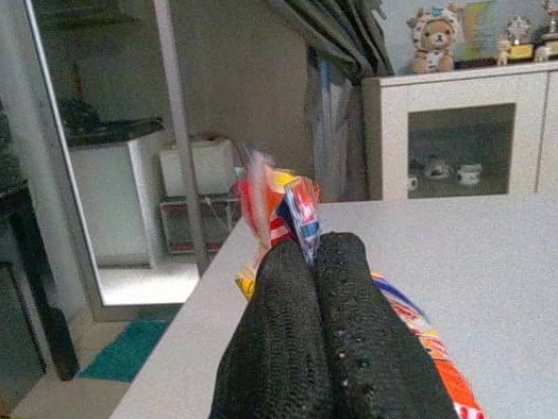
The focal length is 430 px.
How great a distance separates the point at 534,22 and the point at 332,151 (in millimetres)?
590

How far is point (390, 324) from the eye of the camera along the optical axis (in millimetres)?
66

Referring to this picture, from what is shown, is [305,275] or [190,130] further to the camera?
[190,130]

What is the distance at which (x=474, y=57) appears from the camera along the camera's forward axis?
3.646 ft

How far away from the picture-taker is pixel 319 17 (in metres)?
1.12

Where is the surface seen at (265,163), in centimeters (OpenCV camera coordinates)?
(-0.4, -1.3, 12.3)

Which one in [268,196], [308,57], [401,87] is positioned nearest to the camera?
[268,196]

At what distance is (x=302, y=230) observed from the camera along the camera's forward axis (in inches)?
3.97

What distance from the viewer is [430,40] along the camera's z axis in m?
1.07

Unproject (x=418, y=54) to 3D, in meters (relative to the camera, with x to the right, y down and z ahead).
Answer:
(0.351, -0.389, 1.102)

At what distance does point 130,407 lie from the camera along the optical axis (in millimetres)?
297

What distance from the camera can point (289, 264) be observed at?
83mm

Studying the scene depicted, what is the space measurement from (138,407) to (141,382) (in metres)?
0.03

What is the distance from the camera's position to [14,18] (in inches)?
47.71

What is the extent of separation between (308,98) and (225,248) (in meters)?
0.79

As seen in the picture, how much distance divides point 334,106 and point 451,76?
38.3 cm

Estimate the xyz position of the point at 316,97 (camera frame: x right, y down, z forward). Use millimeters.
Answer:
(106, -320, 1245)

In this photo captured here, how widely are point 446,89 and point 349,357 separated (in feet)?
3.17

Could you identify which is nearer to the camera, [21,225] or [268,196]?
[268,196]

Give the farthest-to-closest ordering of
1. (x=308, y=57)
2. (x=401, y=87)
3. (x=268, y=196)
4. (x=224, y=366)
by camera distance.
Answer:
(x=308, y=57), (x=401, y=87), (x=268, y=196), (x=224, y=366)

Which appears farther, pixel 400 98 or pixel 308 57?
pixel 308 57

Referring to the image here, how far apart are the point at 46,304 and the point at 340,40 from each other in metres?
1.05

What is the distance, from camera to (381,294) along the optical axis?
7.5cm
